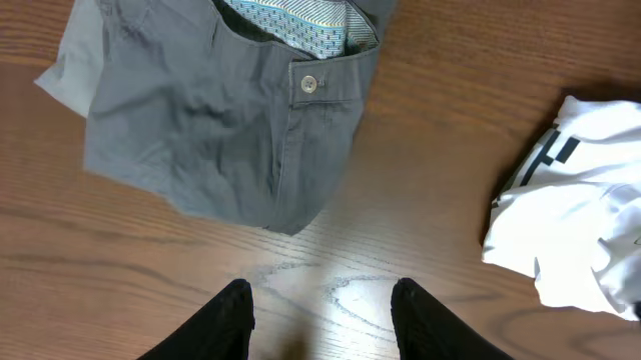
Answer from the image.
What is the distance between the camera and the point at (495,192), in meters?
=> 0.368
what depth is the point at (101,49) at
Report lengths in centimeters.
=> 33.4
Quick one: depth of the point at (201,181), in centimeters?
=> 31.9
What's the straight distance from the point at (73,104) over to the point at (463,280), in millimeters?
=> 496
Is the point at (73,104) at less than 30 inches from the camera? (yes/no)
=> yes
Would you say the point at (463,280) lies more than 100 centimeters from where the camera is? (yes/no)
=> no
